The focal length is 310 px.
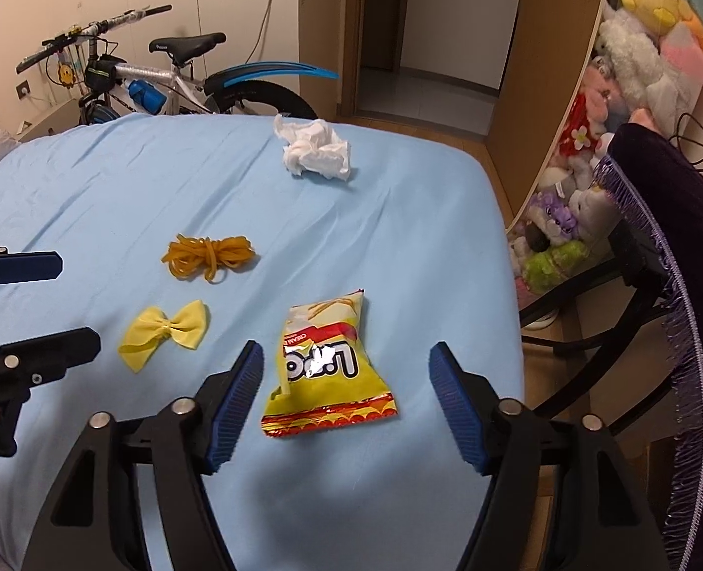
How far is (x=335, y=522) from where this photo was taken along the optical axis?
0.392ft

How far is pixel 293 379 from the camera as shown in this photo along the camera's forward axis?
0.14 m

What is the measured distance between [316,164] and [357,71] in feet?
4.81

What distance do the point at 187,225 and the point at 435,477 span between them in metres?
0.26

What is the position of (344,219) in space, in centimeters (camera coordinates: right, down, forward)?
(-0.6, -5.4, 24.5)

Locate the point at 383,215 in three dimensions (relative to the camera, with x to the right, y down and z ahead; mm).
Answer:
(27, -59, 250)

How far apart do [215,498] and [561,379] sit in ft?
2.87

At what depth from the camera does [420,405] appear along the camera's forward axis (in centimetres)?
16.1

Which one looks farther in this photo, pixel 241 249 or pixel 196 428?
pixel 241 249

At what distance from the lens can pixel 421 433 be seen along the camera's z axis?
151 millimetres

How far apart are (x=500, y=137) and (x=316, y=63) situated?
887 mm

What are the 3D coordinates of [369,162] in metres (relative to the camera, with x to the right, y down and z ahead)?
(0.019, -0.128, 0.300)

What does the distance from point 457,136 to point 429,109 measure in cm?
37.7

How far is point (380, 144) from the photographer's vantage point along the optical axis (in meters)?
0.33

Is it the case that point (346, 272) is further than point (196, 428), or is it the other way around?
point (346, 272)

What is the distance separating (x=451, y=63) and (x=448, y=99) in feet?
1.78

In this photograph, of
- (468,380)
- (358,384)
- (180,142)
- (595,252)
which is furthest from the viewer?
(595,252)

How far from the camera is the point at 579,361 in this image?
26.03 inches

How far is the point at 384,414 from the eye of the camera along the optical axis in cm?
13.8

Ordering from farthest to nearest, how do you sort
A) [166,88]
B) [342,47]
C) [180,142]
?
[342,47] → [166,88] → [180,142]

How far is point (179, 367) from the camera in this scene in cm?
16.3

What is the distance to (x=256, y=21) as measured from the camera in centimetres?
68.3

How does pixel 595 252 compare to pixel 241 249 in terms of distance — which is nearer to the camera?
pixel 241 249
